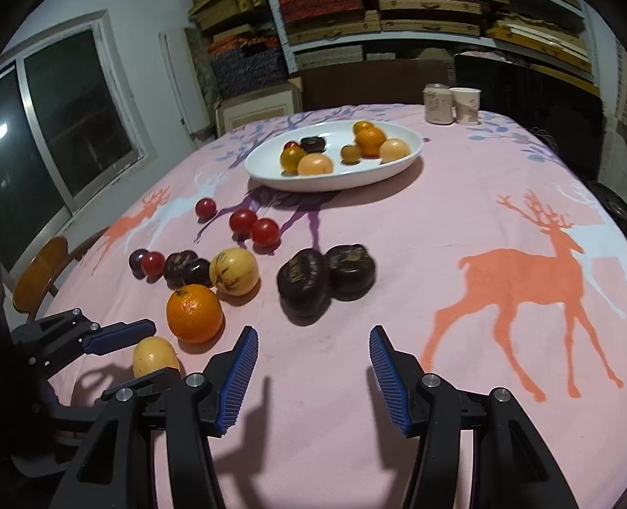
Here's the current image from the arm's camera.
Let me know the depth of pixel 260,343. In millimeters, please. 167 mm
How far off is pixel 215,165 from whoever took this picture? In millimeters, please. 486 mm
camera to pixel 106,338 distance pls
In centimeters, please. 12.5 cm
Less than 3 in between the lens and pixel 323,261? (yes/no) no
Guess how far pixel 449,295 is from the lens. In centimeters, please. 16.0 cm
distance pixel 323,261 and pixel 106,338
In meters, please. 0.166 m
